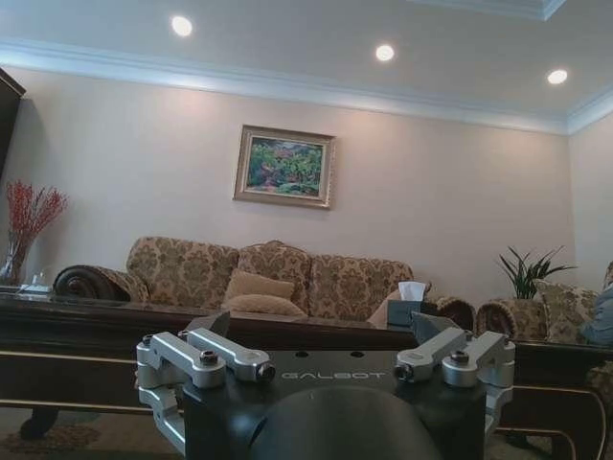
1. What distance separates the table at (77, 331) from the camera?
(A) 0.10 m (B) 0.39 m (C) 0.76 m (D) 0.20 m
C
2. I need to know: is the point at (571, 337) nearer the camera than the point at (537, 160) is?
(A) Yes (B) No
A
3. Distance of the point at (581, 14) from the lens?
(A) 1.23 m (B) 2.39 m
B
4. Distance of the point at (609, 235) from the lens?
(A) 1.94 m (B) 1.28 m (C) 4.42 m (D) 2.93 m
D
5. Quick one: depth of the point at (369, 215)?
(A) 3.13 m (B) 5.98 m
A
6. How far off is the point at (470, 257) from whoever took this picture?
(A) 5.61 m (B) 3.13 m
B
7. Depth of the point at (275, 241) from the viewer?
(A) 1.54 m (B) 2.88 m
B
8. distance the table at (77, 331) and the point at (581, 14)
(A) 4.86 m (B) 3.22 m
B
